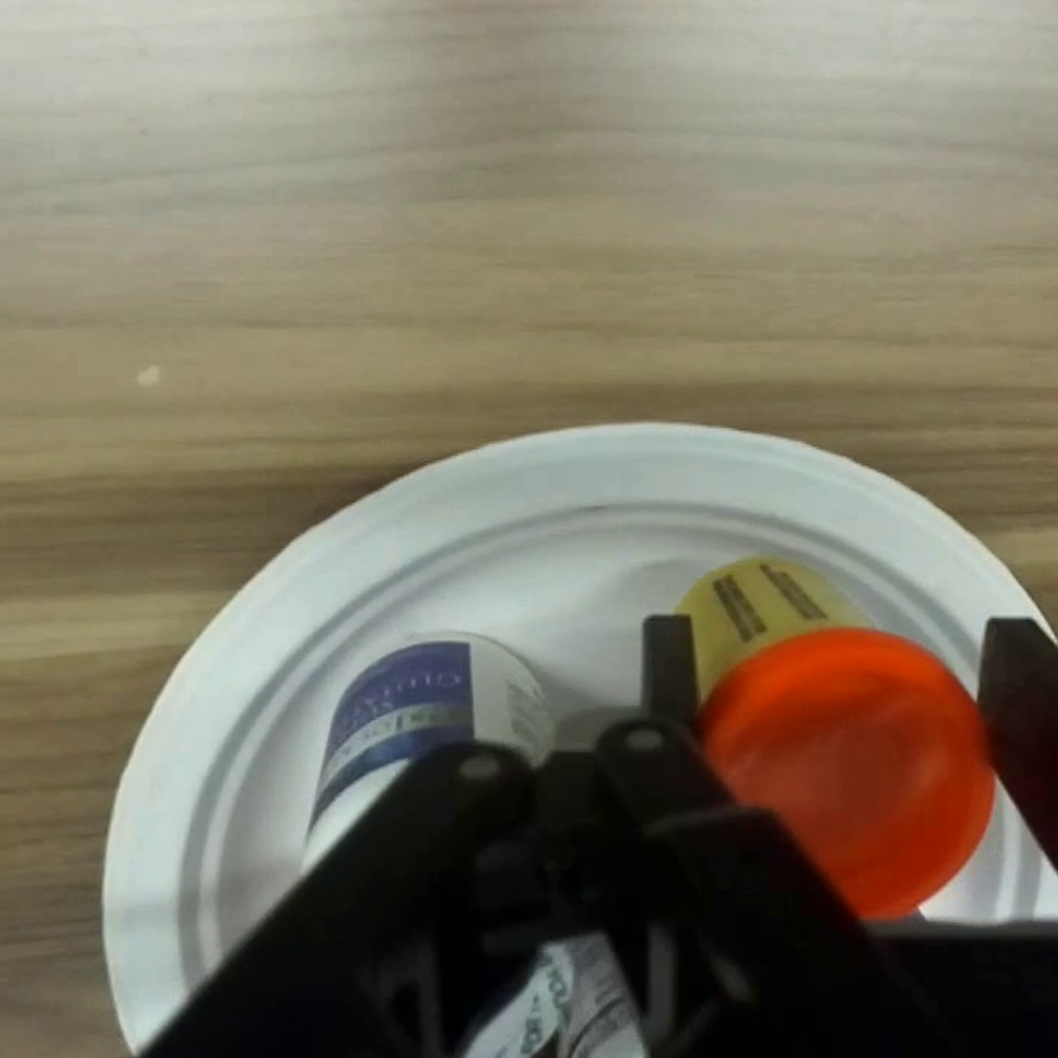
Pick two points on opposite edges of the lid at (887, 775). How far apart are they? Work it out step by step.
Physical size ≈ 4.6 cm
Edge pixels: (761, 652), (969, 855)
Apparent size = √((969 − 761)² + (855 − 652)²) = 291 px
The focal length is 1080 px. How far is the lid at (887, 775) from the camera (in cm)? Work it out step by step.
Depth = focal length × physical size ÷ apparent size = 1080 × 4.6 ÷ 291 = 17.1 cm
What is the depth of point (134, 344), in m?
0.209
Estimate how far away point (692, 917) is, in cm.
9.2
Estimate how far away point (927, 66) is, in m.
0.218
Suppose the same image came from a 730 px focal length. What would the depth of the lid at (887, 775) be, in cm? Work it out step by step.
Depth = focal length × physical size ÷ apparent size = 730 × 4.6 ÷ 291 = 11.5 cm
